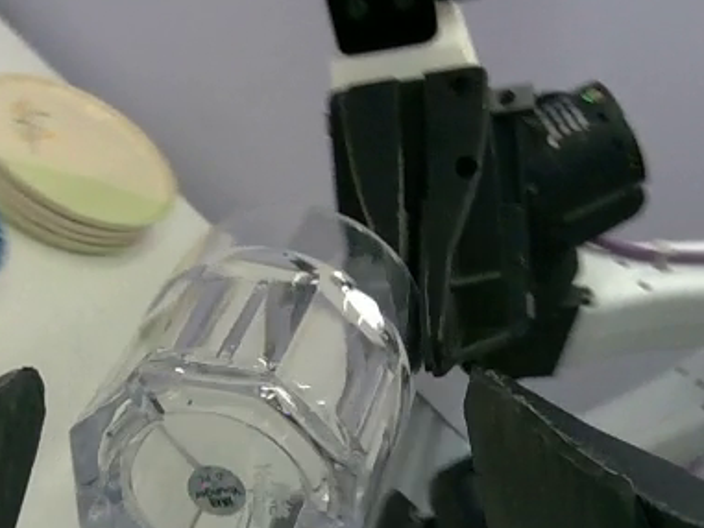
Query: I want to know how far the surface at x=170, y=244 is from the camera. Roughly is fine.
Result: 74 centimetres.
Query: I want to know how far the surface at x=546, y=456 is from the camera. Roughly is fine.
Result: 10 centimetres.
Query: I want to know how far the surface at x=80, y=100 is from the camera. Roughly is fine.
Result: 73 centimetres.
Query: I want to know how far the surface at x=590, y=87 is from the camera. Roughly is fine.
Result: 35 centimetres.
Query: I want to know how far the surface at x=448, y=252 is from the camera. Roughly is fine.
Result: 23 centimetres.
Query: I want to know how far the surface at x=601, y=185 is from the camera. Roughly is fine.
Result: 34 centimetres.
